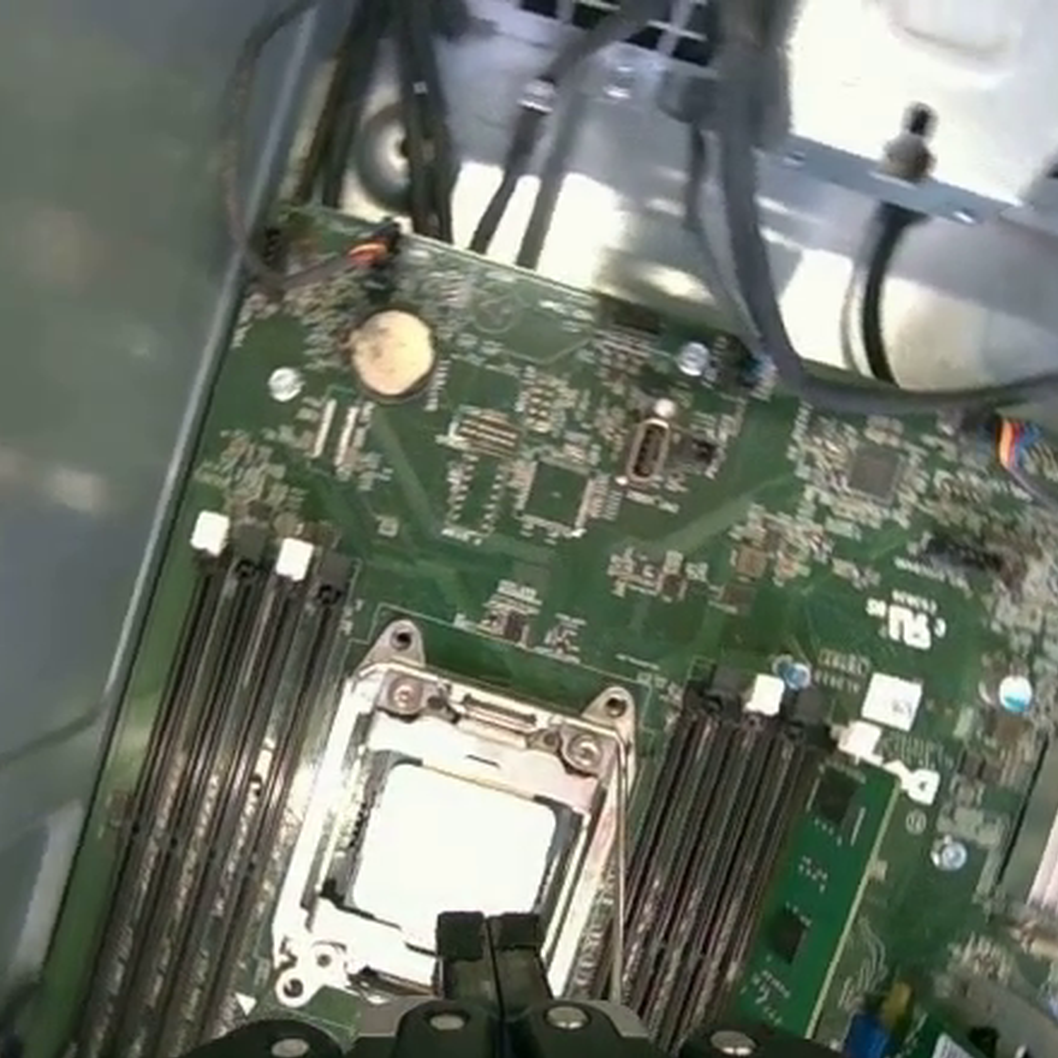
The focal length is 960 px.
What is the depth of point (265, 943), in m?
0.243
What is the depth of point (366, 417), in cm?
23.7
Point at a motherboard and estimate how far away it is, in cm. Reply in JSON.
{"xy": [621, 643], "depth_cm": 23.9}
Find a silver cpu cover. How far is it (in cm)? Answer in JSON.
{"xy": [462, 794], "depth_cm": 23.2}
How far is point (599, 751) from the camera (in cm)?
23.3
